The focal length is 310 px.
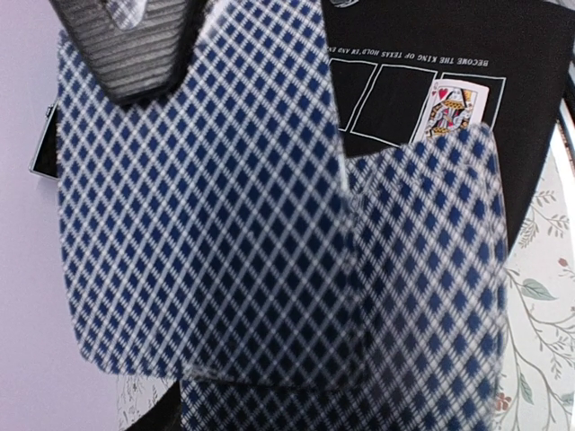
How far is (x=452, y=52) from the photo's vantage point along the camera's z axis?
0.258 meters

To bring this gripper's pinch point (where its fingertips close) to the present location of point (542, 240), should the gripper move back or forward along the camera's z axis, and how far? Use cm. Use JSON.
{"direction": "forward", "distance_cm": 9.1}

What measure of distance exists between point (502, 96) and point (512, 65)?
3.8 cm

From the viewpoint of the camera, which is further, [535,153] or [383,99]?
[383,99]

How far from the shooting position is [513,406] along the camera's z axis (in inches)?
6.35

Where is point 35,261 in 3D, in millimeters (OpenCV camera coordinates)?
(-451, 91, 421)

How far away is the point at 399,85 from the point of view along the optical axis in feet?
0.969

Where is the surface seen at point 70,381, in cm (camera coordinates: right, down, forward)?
(-40.8, 32.3, 42.1)

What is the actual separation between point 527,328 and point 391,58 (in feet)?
1.006

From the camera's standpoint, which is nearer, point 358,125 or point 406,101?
point 406,101

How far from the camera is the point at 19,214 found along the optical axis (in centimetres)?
40.7

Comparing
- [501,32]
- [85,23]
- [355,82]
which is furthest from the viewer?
[355,82]

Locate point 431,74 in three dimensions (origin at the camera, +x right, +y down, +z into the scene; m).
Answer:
(0.152, -0.143, 0.272)

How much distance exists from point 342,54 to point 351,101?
8.1cm

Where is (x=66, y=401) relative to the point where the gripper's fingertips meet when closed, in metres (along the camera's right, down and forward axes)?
(-0.415, 0.310, 0.307)

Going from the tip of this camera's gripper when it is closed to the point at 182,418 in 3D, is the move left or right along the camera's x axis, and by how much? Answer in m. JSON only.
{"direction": "left", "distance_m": 0.023}

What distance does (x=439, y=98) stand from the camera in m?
0.259

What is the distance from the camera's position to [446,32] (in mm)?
266

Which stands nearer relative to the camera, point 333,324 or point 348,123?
point 333,324

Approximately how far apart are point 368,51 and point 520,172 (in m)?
0.232

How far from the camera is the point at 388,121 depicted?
295 millimetres

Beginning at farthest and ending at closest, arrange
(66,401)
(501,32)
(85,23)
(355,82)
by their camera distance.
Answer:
1. (66,401)
2. (355,82)
3. (501,32)
4. (85,23)

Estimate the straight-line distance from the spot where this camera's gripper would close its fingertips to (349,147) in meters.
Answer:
0.262

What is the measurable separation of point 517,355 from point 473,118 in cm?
20.5

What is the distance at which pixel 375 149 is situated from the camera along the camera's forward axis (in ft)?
0.975

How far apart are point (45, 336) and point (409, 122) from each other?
0.655 metres

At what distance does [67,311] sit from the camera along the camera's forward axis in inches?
17.97
